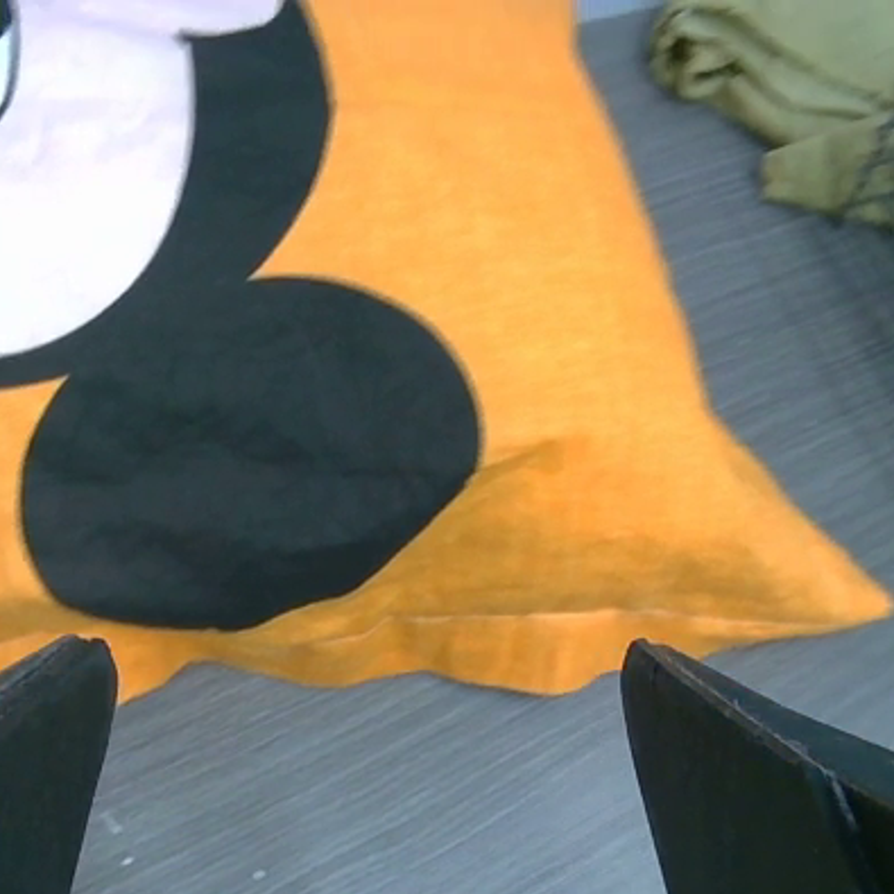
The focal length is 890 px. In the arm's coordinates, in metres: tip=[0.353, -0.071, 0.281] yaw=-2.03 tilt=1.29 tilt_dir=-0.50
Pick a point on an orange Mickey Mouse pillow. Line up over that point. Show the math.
Orange Mickey Mouse pillow: pixel (243, 333)
Where the gripper would land: (283, 830)
Gap right in the picture ≈ -0.028 m
Gap up in the picture ≈ 0.146 m
Picture right, in the arm's axes = (cos(yaw), sin(yaw)) = (cos(-2.03), sin(-2.03)) = (-0.443, -0.896)
Picture up, in the arm's axes = (-sin(yaw), cos(yaw)) = (0.896, -0.443)
Move = gap right · picture right + gap up · picture up = -0.028 · (-0.443, -0.896) + 0.146 · (0.896, -0.443) = (0.143, -0.040) m
Goal = tip + move = (0.353, -0.071) + (0.143, -0.040) = (0.496, -0.111) m
Distance to move = √(0.143² + (-0.040)²) = 0.148 m
Already lined up (within 0.02 m)? 0.148 ≥ 0.02, so no
